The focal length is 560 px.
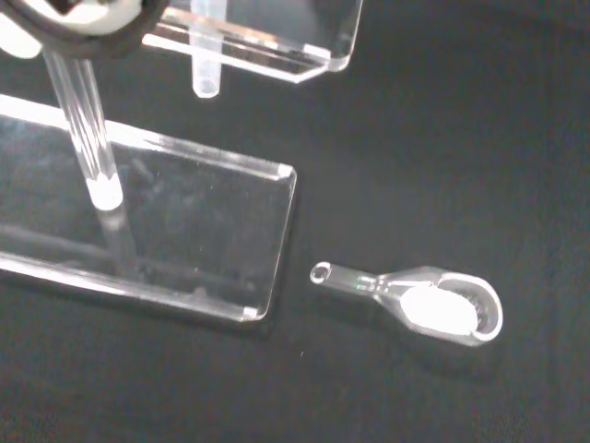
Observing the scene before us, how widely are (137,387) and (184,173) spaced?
0.124 metres

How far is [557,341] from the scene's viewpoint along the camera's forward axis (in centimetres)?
32.5

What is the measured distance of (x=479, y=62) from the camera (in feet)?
1.348

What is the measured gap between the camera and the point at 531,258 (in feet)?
1.136

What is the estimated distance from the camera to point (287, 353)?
0.297 metres

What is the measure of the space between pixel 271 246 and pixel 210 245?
34 millimetres

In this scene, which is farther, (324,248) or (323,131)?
(323,131)

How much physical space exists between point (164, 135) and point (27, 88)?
8.7cm

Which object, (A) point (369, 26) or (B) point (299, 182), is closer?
(B) point (299, 182)

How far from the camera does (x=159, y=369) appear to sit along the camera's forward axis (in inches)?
11.17

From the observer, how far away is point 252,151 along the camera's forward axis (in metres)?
0.348

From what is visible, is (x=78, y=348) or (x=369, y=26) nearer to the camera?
(x=78, y=348)

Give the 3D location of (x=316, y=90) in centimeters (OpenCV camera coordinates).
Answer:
(1.3, -8.8, 37.7)

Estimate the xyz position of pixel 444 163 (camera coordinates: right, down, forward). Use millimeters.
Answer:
(96, -38, 367)

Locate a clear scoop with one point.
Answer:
(433, 303)

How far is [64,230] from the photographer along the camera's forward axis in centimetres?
30.7

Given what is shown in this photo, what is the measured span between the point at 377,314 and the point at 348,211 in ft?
0.213

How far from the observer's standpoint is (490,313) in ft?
1.029
